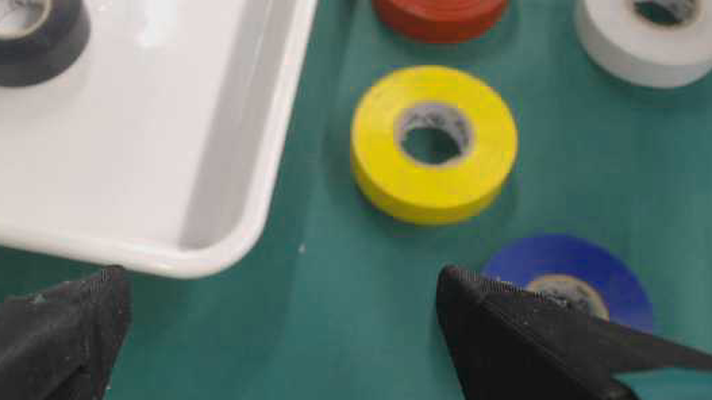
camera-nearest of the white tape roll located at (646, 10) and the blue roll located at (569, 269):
blue roll
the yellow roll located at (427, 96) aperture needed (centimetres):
7.3
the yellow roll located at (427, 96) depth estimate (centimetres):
39.7
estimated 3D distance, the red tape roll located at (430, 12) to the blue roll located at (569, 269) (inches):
5.6
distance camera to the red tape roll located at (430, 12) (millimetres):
416
